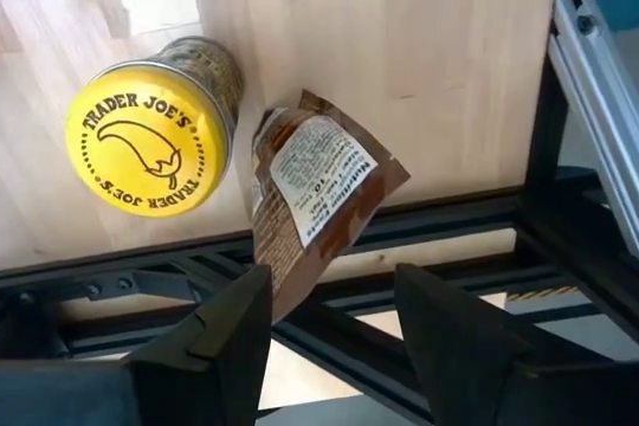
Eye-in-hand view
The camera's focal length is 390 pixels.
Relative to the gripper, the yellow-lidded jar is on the left.
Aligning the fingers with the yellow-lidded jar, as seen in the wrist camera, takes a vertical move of 44mm up.
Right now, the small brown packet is 48mm from the gripper tips.
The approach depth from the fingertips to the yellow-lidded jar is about 18mm.
